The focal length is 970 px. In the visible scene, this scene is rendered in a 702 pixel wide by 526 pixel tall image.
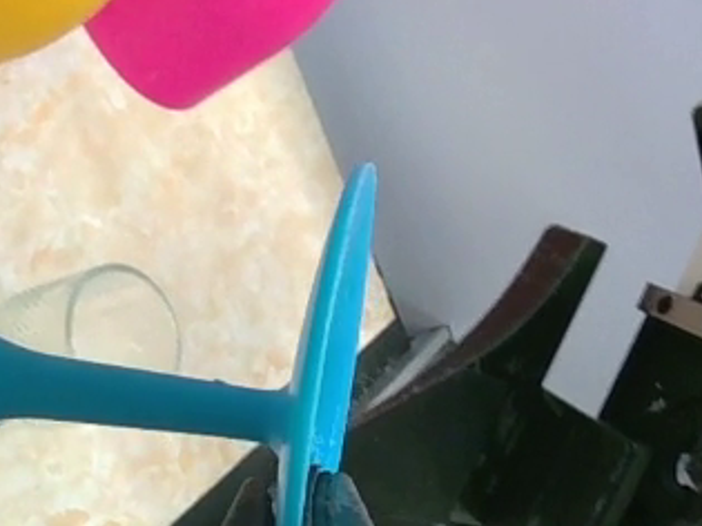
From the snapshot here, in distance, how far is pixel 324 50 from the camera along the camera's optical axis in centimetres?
81.9

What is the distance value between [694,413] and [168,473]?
1.218 feet

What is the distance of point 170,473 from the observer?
1.886 feet

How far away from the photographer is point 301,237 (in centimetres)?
74.1

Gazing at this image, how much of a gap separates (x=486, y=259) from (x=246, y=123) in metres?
0.25

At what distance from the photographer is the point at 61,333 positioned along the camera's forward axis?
1.291ft

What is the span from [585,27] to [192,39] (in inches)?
18.26

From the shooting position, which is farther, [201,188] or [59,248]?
[201,188]

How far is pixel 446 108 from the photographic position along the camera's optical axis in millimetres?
810

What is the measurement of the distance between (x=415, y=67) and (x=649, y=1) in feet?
0.62

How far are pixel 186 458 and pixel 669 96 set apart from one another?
43.3 cm

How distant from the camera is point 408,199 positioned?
2.803ft

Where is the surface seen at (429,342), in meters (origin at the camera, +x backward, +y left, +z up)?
(-0.865, -0.068, -0.072)

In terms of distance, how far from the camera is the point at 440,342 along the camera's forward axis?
876mm

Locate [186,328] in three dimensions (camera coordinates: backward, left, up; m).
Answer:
(-0.612, 0.106, -0.043)

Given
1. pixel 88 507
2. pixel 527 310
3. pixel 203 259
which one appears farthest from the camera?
pixel 203 259

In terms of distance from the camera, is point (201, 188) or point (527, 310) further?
point (201, 188)

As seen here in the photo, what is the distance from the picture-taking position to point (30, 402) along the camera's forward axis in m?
0.12

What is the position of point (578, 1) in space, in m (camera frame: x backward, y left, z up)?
(-0.736, -0.164, 0.189)

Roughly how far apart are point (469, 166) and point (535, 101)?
3.07 inches

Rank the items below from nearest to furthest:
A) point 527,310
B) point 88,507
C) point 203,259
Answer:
point 527,310, point 88,507, point 203,259

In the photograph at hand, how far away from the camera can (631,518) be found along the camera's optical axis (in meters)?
0.28
